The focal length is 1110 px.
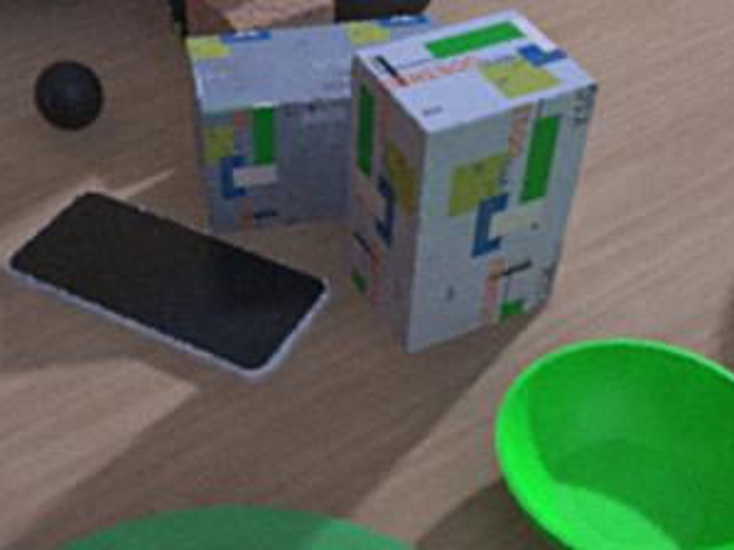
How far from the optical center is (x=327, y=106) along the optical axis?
55.8 centimetres

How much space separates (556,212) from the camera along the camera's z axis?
1.712 ft

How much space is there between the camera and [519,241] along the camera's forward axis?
523mm

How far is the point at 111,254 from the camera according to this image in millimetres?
570
